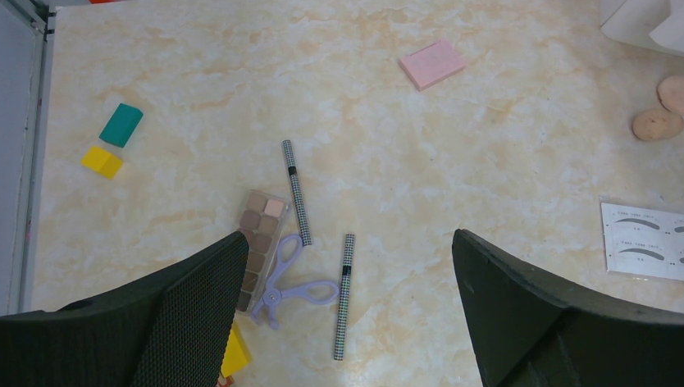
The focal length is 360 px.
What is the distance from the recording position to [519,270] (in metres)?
0.096

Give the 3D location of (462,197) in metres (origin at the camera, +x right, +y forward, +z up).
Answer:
(0.143, 0.416, -0.004)

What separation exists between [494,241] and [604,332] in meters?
0.366

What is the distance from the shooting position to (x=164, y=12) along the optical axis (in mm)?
490

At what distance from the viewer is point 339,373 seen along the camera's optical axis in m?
0.356

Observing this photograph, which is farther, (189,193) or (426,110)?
(426,110)

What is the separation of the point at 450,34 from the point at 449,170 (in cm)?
20.5

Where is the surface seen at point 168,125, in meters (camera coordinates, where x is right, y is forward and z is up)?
(-0.212, 0.436, 0.083)

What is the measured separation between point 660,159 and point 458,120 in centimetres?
26.2

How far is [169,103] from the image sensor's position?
446mm

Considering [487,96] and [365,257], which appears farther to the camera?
[487,96]

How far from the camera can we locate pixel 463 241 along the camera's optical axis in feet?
0.438

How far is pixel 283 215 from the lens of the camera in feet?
1.327

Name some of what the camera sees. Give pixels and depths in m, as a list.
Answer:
- teal block (120, 124): 0.422 m
- yellow block (102, 162): 0.394 m
- lilac curler (272, 297): 0.368 m
- palette (259, 240): 0.393 m

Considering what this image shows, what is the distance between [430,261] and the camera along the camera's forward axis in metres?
0.392

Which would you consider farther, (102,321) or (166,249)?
(166,249)

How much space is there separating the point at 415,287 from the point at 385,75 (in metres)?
0.271

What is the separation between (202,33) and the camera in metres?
0.481
